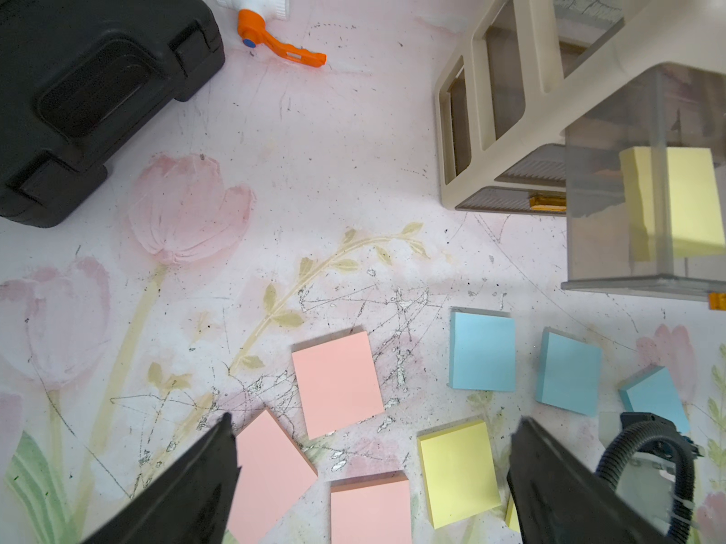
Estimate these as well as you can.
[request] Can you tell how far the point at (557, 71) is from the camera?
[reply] 20.8 cm
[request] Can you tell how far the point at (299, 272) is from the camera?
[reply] 31.9 cm
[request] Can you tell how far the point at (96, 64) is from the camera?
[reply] 25.7 cm
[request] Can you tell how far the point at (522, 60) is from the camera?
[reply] 21.9 cm
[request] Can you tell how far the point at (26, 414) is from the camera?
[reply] 26.0 cm
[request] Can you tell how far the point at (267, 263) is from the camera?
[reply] 31.4 cm
